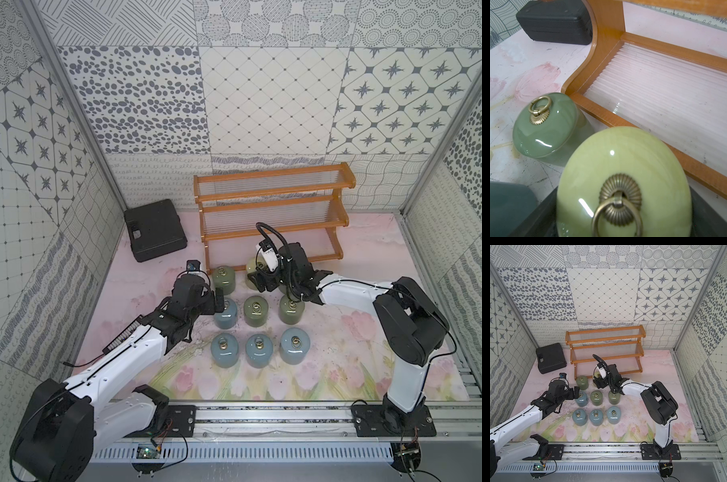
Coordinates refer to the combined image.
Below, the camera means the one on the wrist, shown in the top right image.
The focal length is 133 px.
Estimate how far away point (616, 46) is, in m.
0.280
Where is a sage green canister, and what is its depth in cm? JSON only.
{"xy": [547, 126], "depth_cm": 13.4}
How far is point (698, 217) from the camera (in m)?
0.069
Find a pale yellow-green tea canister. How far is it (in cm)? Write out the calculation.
Pixel: (623, 164)
Edge pixels: (559, 181), (687, 181)
Size in pixels = 687 − 559 = 128 px
Actual size ≈ 7.9 cm
Distance = focal length × actual size / size in pixels = 133 × 7.9 / 128 = 8.2 cm
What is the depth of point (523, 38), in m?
0.386
